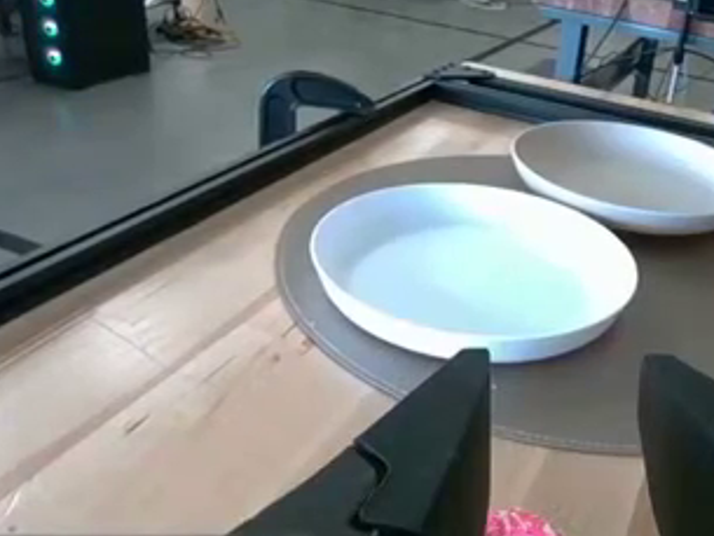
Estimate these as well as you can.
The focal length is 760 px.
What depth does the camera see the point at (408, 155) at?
680 millimetres

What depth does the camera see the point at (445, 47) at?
4149 millimetres

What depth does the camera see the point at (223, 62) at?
4029 millimetres

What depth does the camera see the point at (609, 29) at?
1717 millimetres

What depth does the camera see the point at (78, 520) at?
318 millimetres

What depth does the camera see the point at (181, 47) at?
4170 millimetres

